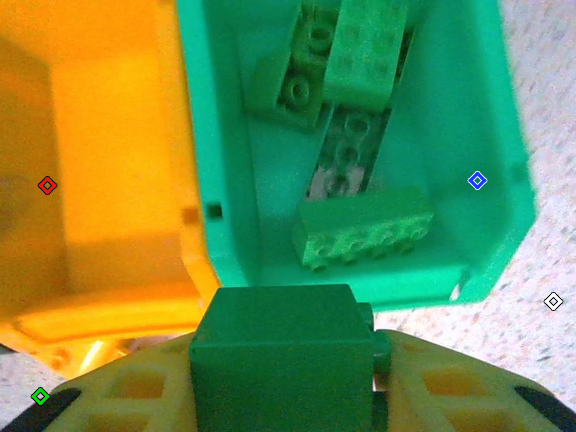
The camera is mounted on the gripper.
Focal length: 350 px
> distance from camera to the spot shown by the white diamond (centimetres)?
19.8
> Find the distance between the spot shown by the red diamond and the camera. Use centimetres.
20.5
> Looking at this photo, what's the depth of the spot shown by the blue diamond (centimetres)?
14.5
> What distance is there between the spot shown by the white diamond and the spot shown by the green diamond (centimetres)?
31.2
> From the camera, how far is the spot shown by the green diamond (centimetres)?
21.8
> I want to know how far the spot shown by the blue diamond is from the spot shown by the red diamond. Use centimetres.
22.9
